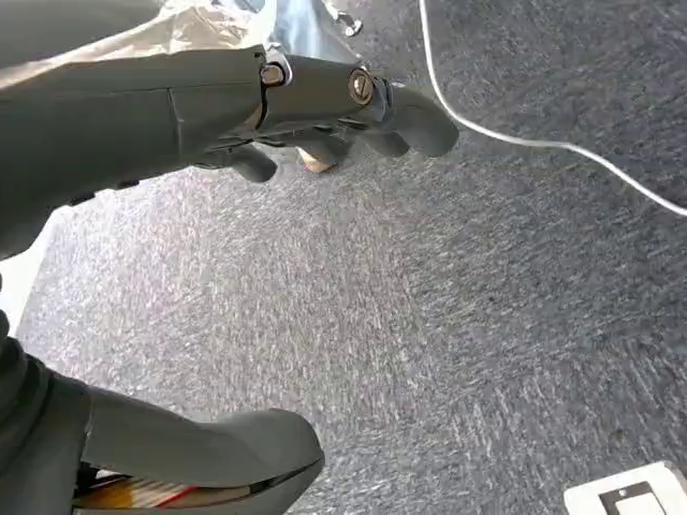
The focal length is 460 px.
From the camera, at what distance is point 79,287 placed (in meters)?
1.31

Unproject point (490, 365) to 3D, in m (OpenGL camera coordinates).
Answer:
(0.189, -0.140, -0.604)

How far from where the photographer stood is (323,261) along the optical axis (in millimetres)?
847

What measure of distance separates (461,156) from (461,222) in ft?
0.45

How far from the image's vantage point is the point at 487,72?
0.86m

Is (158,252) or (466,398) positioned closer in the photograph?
(466,398)

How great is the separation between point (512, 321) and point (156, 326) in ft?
2.52

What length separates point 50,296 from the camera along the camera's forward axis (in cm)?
138.8

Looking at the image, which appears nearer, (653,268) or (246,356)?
(653,268)

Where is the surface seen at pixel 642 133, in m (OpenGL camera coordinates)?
(0.408, 0.170, -0.645)

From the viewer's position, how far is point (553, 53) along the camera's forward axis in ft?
2.62

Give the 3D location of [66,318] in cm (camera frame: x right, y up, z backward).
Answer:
(-79.8, -17.4, -127.2)

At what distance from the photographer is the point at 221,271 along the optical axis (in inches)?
38.94

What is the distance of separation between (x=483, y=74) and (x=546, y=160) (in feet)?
0.82

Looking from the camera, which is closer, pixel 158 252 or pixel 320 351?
pixel 320 351

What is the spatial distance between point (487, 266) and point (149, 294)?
0.81m

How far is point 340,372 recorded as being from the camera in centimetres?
71.6

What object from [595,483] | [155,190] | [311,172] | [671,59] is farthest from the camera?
[155,190]

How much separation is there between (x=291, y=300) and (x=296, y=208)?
0.21 m

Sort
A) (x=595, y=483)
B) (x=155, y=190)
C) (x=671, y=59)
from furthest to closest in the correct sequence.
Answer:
(x=155, y=190) → (x=671, y=59) → (x=595, y=483)

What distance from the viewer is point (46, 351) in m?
1.25

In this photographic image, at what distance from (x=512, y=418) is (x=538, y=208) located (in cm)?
29.7

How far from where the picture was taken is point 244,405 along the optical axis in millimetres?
786
